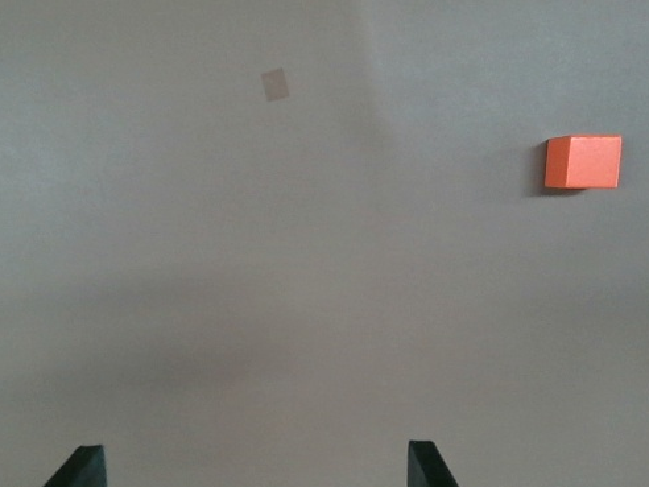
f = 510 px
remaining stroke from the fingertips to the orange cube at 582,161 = 325 millimetres
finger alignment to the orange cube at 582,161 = 283 millimetres right, then 126 millimetres up
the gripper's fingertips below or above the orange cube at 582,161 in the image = below
